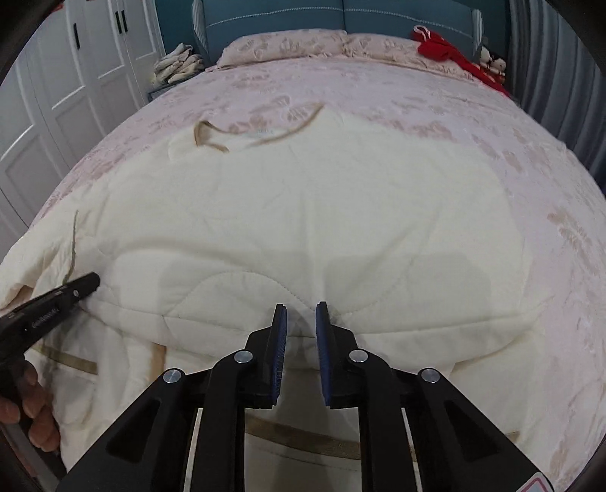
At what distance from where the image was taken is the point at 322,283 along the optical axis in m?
0.125

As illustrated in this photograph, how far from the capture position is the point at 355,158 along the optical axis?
192 mm

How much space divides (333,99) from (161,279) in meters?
0.426

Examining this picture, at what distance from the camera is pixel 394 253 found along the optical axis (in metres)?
0.130

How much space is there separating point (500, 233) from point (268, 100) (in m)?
0.458

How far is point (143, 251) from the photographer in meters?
0.145

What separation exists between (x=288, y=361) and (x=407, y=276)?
78mm

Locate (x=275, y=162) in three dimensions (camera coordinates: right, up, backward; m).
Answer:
(-0.027, 0.084, -0.200)

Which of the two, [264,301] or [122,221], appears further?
[122,221]

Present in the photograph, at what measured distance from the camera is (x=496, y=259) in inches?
4.63

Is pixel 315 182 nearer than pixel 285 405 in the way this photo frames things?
No

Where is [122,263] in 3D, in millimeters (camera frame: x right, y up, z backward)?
(-141, -7, -143)

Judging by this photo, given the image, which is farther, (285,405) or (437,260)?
(437,260)

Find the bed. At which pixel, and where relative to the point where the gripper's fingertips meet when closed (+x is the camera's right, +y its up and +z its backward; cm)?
(416, 114), offset (20.2, 29.2, -20.6)

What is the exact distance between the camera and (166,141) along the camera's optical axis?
0.263 metres

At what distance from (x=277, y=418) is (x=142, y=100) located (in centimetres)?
195.6

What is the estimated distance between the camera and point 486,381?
0.083 metres

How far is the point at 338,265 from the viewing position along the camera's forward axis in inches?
5.11
